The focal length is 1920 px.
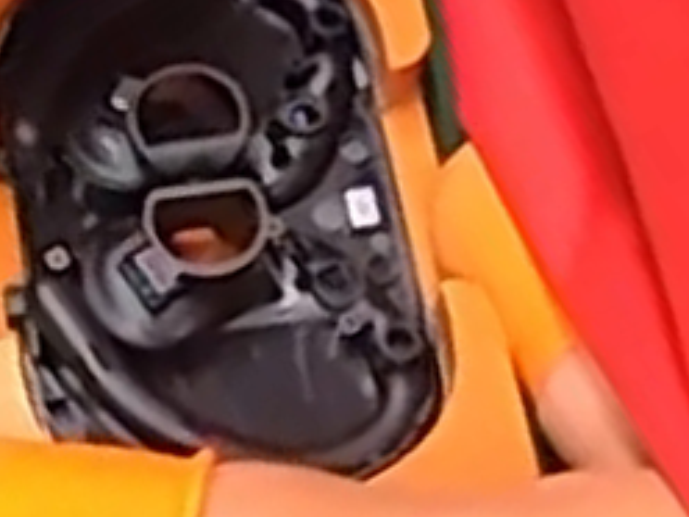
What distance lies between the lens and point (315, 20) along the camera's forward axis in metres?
0.29

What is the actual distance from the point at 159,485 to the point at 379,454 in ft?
0.13

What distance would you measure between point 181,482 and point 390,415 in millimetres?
43

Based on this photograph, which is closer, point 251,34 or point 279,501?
point 279,501

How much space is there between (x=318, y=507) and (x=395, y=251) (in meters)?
0.06

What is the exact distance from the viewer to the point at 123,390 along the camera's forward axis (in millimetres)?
256

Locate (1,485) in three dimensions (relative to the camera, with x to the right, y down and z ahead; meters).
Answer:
(-0.042, 0.028, 0.236)

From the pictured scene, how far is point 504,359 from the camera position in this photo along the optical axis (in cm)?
26.6

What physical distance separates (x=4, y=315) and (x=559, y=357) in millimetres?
76

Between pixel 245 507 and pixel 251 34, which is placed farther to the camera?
pixel 251 34

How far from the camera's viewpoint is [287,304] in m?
0.28

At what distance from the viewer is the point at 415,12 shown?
0.29 m

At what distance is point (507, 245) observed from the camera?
0.887 ft

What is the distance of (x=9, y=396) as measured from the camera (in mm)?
258

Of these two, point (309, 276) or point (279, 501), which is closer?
point (279, 501)

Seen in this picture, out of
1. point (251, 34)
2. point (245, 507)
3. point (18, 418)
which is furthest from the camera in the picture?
point (251, 34)

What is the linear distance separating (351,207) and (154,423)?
0.162 ft

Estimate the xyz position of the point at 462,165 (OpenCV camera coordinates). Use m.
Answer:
(0.017, -0.013, 0.281)

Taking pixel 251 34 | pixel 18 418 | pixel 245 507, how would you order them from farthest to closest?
pixel 251 34
pixel 18 418
pixel 245 507

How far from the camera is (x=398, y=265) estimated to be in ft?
0.92

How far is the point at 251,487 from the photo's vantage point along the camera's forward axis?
22.9 centimetres

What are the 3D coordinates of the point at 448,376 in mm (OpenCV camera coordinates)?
(14, 16, 266)

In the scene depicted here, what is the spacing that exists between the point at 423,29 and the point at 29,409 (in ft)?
0.27
